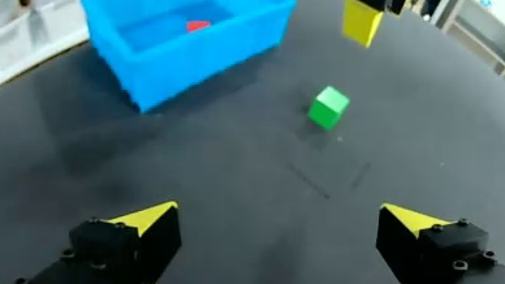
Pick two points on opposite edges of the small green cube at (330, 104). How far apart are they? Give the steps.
Real size: about 4.1 cm
Opposite edges: (318, 123), (339, 91)
Size in pixels = sqrt((339 - 318)^2 + (123 - 91)^2) = 38 px
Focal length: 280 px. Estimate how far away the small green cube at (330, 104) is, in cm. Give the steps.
Depth = focal length * real size / size in pixels = 280 * 4.1 / 38 = 30.2 cm
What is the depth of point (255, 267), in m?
0.180
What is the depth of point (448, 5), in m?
2.042
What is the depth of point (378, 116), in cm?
33.5
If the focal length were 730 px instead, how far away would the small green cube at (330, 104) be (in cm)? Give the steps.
Depth = focal length * real size / size in pixels = 730 * 4.1 / 38 = 78.8 cm
